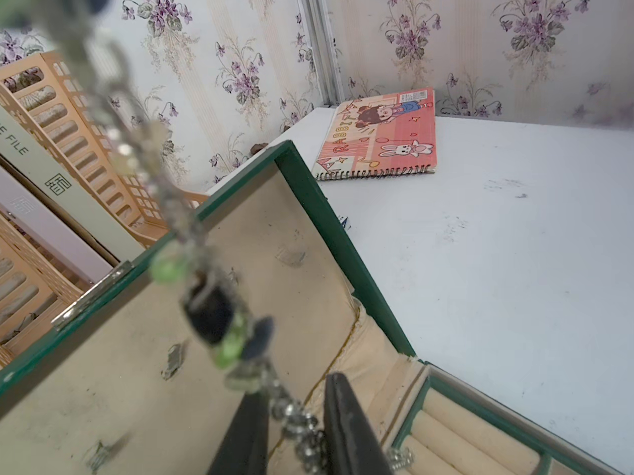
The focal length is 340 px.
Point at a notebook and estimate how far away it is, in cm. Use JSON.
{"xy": [380, 139], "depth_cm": 58.5}
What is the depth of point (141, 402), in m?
0.147
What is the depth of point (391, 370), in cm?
22.6
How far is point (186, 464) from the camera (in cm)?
15.8
